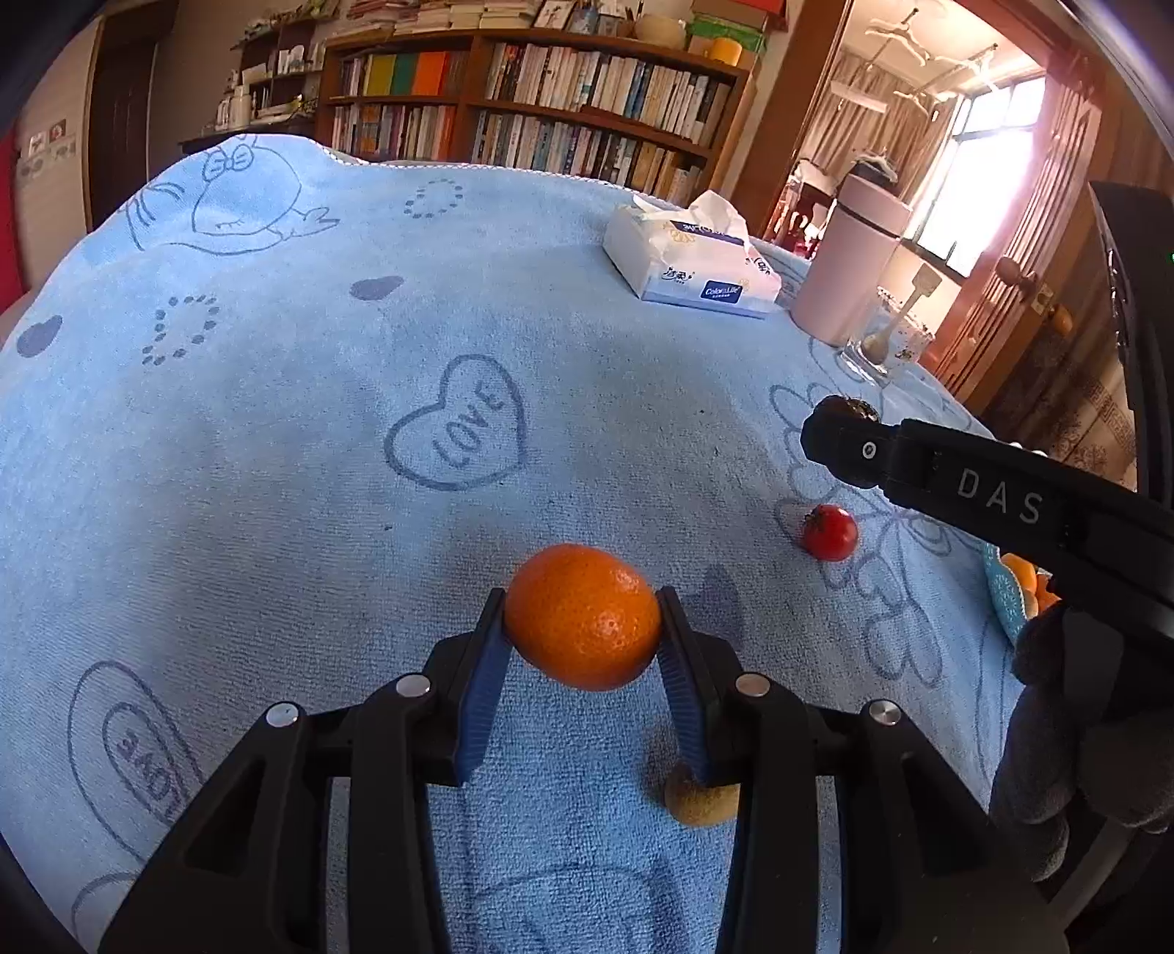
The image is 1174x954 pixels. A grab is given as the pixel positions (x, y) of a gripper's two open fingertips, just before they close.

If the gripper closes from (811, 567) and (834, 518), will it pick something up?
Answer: Yes

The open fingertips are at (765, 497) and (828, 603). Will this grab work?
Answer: No

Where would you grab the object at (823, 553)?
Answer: [[793, 491], [851, 591]]

